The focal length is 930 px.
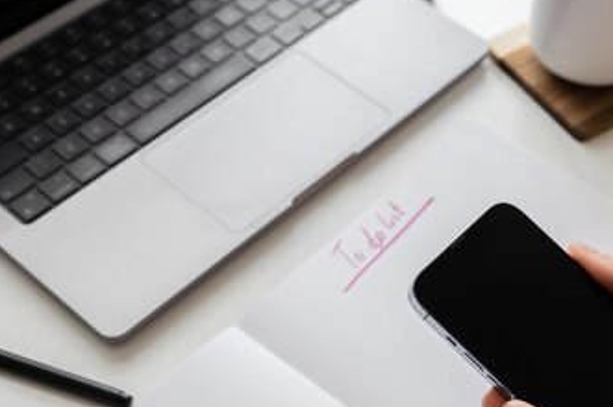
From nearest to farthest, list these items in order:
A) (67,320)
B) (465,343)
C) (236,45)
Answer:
(465,343) < (67,320) < (236,45)

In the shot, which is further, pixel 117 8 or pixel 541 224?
pixel 117 8

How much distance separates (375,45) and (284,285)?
228 millimetres

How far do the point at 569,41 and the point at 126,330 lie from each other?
366 mm

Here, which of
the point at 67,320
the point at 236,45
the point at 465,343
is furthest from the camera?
the point at 236,45

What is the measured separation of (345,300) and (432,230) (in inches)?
3.2

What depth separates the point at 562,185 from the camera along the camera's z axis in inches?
24.5

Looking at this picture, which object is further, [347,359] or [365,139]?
[365,139]

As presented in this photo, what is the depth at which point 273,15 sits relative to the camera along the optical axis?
74cm

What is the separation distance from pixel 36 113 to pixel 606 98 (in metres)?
0.41

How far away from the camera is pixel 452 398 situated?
1.75 feet

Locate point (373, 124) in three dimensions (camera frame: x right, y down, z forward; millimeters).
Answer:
(48, -56, 666)

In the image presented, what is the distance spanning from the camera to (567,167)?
0.66 metres

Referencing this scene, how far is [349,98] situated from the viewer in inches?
26.8

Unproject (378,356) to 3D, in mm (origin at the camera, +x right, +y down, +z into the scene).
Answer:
(43, 91, 549)

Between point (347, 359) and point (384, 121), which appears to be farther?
point (384, 121)

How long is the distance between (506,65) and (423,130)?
9 centimetres

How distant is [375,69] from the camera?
70 cm

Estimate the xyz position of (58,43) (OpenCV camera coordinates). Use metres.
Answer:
(-0.18, -0.12, 0.71)

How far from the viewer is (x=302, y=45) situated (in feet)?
2.35

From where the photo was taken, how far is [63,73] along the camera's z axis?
0.70 meters

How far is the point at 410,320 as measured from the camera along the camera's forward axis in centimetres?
57

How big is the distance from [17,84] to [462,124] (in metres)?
0.32
